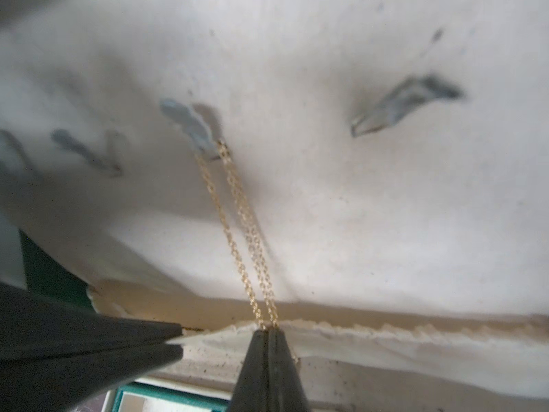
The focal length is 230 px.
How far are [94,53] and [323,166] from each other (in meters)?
0.060

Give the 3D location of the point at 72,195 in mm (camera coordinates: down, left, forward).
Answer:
(-4, 80, 89)

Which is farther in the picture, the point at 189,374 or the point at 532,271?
the point at 189,374

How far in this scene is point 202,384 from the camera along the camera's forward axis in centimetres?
13.4

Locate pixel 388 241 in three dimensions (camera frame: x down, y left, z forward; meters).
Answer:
(0.010, -0.035, 0.073)

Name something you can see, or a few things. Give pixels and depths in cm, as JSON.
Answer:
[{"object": "small hook", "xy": [191, 125], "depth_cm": 6.1}]

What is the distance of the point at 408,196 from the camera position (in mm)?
62

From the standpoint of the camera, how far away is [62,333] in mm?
70

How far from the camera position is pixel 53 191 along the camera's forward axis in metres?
0.089

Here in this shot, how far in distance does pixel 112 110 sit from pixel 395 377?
0.152 m

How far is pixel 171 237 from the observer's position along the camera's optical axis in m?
0.096

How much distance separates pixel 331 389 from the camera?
11.7cm

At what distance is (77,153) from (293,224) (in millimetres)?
75

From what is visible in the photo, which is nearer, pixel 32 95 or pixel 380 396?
pixel 32 95

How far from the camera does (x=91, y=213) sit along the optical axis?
9.5 centimetres

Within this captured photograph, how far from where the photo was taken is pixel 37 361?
2.46 inches

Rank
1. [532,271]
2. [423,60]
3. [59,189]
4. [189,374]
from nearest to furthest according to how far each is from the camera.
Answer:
[423,60] → [532,271] → [59,189] → [189,374]

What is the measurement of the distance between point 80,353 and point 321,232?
88 mm
